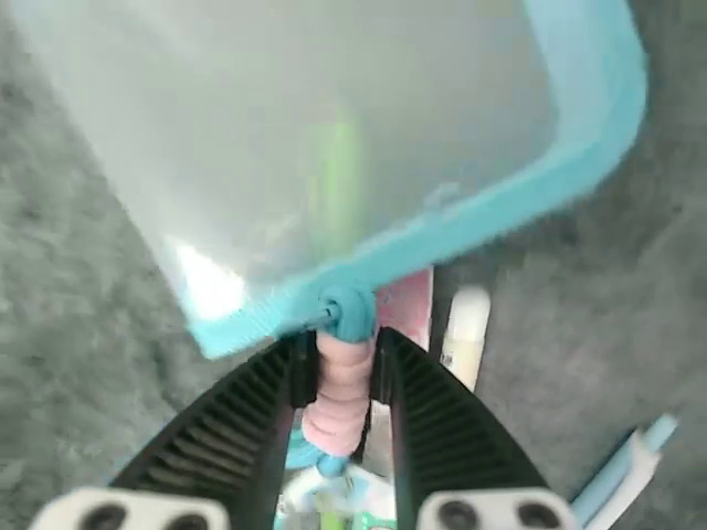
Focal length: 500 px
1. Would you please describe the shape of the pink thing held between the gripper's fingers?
It is elongated and rounded, with ridges like a coiled or knotted cord.
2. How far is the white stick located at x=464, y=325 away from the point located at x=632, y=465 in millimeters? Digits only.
76
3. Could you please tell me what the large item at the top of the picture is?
A translucent pouch with blue edging
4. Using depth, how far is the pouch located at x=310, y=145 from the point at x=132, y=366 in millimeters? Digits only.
97
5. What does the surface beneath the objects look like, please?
It is a mottled grey surface.
